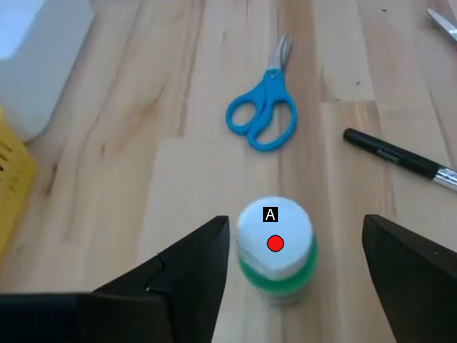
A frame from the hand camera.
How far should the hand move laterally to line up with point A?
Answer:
left: 1 centimeter
